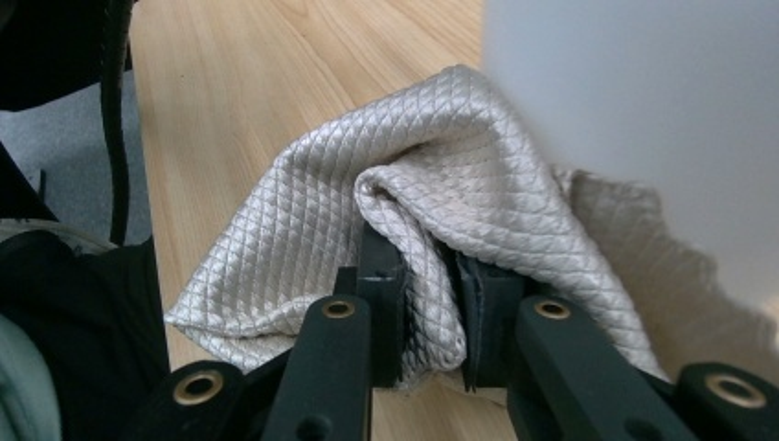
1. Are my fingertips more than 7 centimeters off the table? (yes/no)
no
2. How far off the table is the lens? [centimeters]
13.8
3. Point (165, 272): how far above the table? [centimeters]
0.0
